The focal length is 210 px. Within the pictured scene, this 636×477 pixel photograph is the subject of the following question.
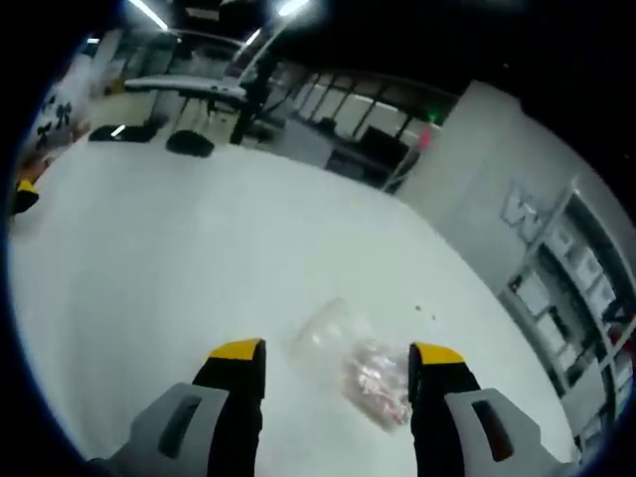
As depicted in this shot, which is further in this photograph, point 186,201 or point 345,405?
point 186,201

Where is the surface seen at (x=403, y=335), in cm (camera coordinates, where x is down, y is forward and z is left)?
(10.4, 22.4, -8.6)

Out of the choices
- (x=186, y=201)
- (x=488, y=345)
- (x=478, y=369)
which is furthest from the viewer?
(x=488, y=345)

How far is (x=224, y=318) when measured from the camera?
13.8cm

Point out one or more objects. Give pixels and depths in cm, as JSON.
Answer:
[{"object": "resealable bag", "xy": [353, 358], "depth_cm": 17.0}]

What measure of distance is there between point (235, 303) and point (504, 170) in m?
2.71

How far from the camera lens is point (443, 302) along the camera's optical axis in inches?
13.67

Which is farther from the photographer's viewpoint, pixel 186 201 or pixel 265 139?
pixel 265 139

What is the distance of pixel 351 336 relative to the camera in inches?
7.43

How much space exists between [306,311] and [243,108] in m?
0.55

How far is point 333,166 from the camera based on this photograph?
1.98 meters

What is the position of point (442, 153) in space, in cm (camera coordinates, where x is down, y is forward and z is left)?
(-112.7, 209.1, -133.1)

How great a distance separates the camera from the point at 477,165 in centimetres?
184.7

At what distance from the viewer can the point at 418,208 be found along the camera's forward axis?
237.0 cm

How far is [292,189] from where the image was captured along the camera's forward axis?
38.6 centimetres

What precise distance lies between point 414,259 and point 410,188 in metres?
2.27

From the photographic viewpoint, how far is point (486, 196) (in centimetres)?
186.9

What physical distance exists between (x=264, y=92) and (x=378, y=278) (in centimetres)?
55.3
